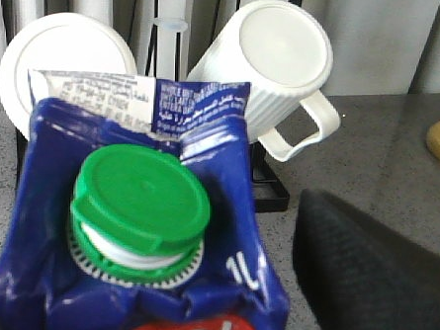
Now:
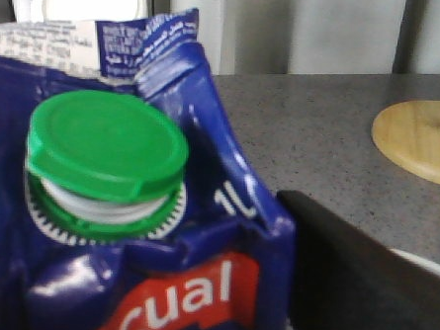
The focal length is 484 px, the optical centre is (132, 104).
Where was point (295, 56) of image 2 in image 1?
[331, 79]
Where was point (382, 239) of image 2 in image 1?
out of view
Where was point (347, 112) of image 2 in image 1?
[397, 130]
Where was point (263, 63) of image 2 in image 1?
hidden
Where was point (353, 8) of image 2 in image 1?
[387, 38]
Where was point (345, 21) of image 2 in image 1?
[378, 49]
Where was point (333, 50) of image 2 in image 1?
[364, 75]
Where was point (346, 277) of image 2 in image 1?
on the gripper
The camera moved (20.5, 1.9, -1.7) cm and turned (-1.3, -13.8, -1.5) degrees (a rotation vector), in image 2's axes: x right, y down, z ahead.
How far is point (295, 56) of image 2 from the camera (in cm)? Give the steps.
Match in image 1: (331, 79)
Lens distortion: small
Without the rotation = (331, 79) rotated by (1.3, 13.8, 1.5) degrees = (487, 71)
Disparity in x = 487 - 295 = 192 px
Pixels from centre = 487 - 132 = 355 px
Depth = (focal length * move right - pixels from centre * move ahead) / disparity = (484 * 20.5 - 355 * (-1.7)) / 192 = (9922 - (-603.5)) / 192 = 10525.5 / 192 = 54.8 cm
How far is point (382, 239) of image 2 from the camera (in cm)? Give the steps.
Match in image 1: out of view, so can't triangulate
Depth by eye ≈ 33.4 cm
